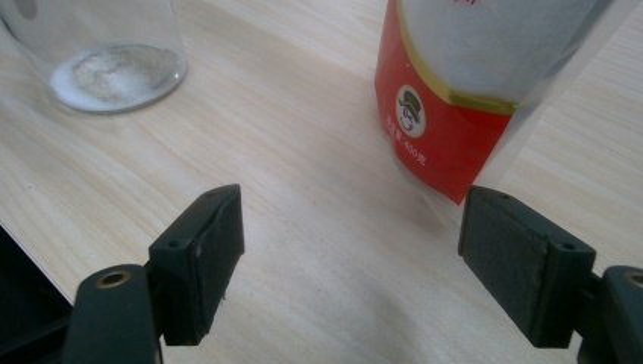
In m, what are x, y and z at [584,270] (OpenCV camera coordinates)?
(0.052, 0.018, 0.065)

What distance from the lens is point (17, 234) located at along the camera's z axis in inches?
5.68

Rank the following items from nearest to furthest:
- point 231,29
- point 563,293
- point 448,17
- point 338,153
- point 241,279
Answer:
point 563,293, point 448,17, point 241,279, point 338,153, point 231,29

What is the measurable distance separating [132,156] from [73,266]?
60mm

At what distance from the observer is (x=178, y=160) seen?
0.562ft

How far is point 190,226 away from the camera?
0.235 ft

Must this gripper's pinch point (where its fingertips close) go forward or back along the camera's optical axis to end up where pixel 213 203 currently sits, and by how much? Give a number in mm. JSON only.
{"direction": "back", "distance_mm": 29}

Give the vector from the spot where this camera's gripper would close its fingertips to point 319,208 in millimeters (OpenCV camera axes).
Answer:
(-10, 6, 47)

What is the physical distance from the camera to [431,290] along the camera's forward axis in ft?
0.455

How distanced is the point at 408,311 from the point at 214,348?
76 mm

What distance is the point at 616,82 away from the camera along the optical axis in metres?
0.231

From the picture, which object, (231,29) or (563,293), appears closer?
(563,293)

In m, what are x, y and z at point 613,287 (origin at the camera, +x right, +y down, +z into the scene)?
(0.053, 0.019, 0.059)

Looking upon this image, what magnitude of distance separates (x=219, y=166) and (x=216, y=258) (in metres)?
0.101

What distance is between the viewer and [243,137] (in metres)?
0.183

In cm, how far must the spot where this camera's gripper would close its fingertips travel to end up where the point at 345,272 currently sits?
4.3

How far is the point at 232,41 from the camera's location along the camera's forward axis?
0.236 meters

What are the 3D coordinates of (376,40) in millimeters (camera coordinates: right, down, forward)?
(42, -106, 246)

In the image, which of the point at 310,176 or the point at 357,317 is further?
the point at 310,176

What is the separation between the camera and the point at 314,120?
19.3cm

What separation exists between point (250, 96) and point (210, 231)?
146 mm

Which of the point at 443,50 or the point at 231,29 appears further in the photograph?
the point at 231,29

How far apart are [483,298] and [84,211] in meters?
0.182

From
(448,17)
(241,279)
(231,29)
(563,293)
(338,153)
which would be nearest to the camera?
(563,293)

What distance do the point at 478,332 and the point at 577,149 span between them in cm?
13.3

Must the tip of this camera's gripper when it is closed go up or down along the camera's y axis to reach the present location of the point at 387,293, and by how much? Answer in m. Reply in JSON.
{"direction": "down", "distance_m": 0.040}

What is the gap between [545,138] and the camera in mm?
195
